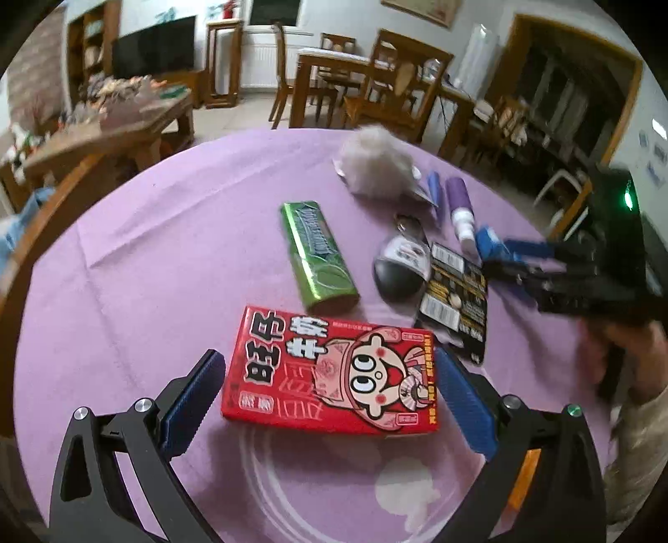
**To nest the black blister card seen at 455,301 onto the green gum pack, which horizontal direction must the black blister card seen at 455,301 move as the camera sees it: left or right?**
left

**Does moving the green gum pack rightward, as the camera sees it, eat into the gap between it and the black blister card seen at 455,301?**
yes

